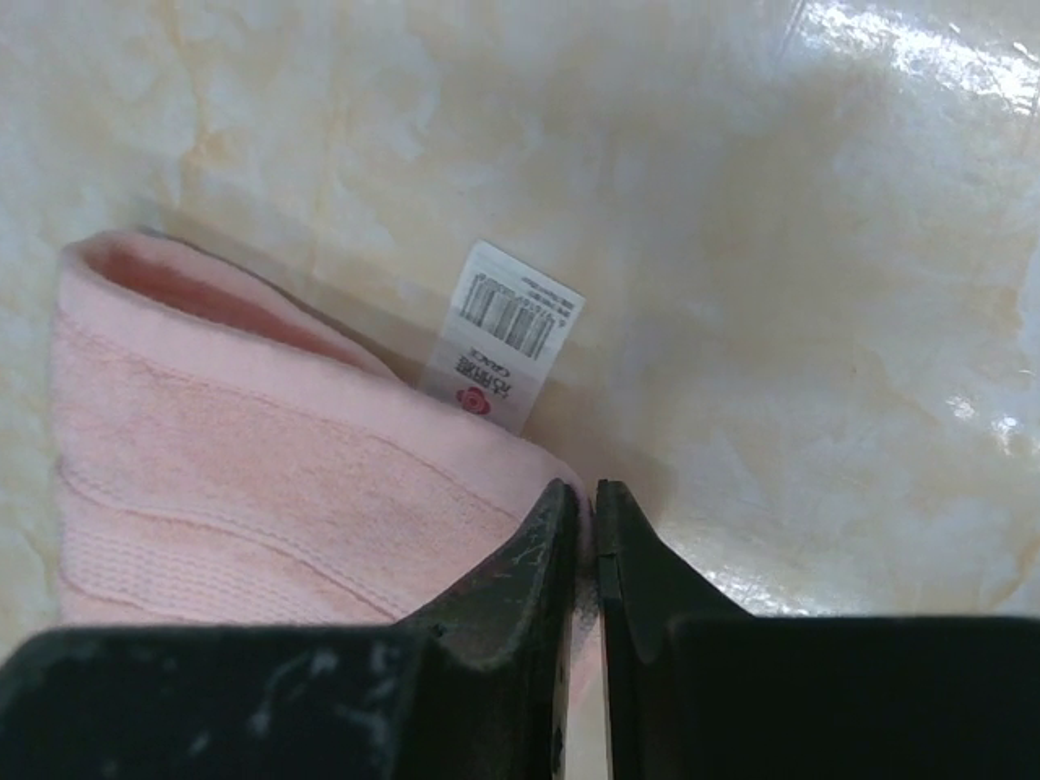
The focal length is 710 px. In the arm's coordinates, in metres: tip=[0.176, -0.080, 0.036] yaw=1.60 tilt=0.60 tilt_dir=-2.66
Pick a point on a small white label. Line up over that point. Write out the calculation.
Small white label: pixel (511, 316)
Where the gripper would land: (624, 443)
Gap right in the picture: about -0.029 m
Gap up in the picture: about 0.031 m
Picture right, in the arm's axes = (cos(yaw), sin(yaw)) = (cos(1.60), sin(1.60)) = (-0.029, 1.000)
Picture up, in the arm's axes = (-sin(yaw), cos(yaw)) = (-1.000, -0.029)
Move = gap right * picture right + gap up * picture up = -0.029 * (-0.029, 1.000) + 0.031 * (-1.000, -0.029) = (-0.030, -0.030) m
New position = tip + move = (0.176, -0.080) + (-0.030, -0.030) = (0.146, -0.110) m
Distance to move = sqrt((-0.030)^2 + (-0.030)^2) = 0.042 m
Already lined up (within 0.02 m)? 0.042 >= 0.02, so no
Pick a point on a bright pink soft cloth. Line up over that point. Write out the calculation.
Bright pink soft cloth: pixel (286, 494)
Where the gripper would land: (624, 443)
Gap right in the picture: about -0.092 m
Gap up in the picture: about -0.020 m
Picture right, in the arm's axes = (cos(yaw), sin(yaw)) = (cos(1.60), sin(1.60)) = (-0.029, 1.000)
Picture up, in the arm's axes = (-sin(yaw), cos(yaw)) = (-1.000, -0.029)
Move = gap right * picture right + gap up * picture up = -0.092 * (-0.029, 1.000) + (-0.020) * (-1.000, -0.029) = (0.023, -0.091) m
New position = tip + move = (0.176, -0.080) + (0.023, -0.091) = (0.199, -0.171) m
Distance to move = sqrt(0.023^2 + (-0.091)^2) = 0.094 m
Already lined up (within 0.02 m)? 0.094 >= 0.02, so no
